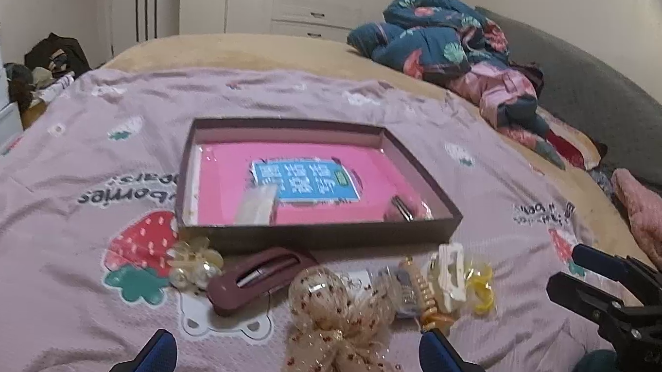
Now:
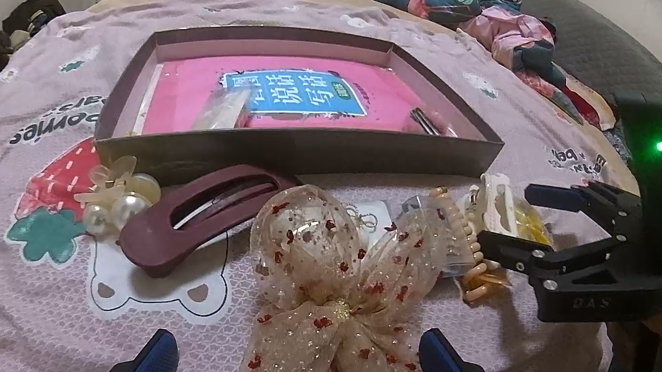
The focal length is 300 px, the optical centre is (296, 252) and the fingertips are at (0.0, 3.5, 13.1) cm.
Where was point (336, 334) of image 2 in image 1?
[335, 346]
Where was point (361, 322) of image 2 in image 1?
[349, 341]
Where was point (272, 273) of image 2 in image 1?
[299, 314]
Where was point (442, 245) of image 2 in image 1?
[399, 297]
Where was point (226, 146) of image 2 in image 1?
[263, 231]
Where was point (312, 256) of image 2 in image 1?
[321, 304]
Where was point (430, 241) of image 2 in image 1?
[391, 294]
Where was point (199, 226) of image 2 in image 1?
[254, 286]
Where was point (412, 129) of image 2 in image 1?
[392, 214]
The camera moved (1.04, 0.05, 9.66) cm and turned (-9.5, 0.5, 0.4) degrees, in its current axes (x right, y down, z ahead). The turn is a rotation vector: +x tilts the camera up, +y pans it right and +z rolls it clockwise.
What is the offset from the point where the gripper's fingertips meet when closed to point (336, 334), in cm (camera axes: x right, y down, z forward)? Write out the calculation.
Same point in image 1: (335, 346)
Lens distortion: too large to triangulate
Depth by eye ≈ 10.5 cm
Right of the camera ≈ 1.5 cm
Down from the camera ≈ 3.0 cm
From the fingertips = (right, down, depth) - fingertips = (1.5, 3.0, 10.5) - (0.0, 3.5, 13.1) = (1.5, -0.5, -2.6) cm
Between the fingers? maybe
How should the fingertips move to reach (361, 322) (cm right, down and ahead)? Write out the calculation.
Same point in image 1: (349, 341)
Lens distortion: too large to triangulate
Depth by eye ≈ 11.3 cm
Right of the camera ≈ 2.6 cm
Down from the camera ≈ 2.8 cm
From the fingertips = (right, down, depth) - fingertips = (2.6, 2.8, 11.3) - (0.0, 3.5, 13.1) = (2.6, -0.7, -1.8) cm
Between the fingers? maybe
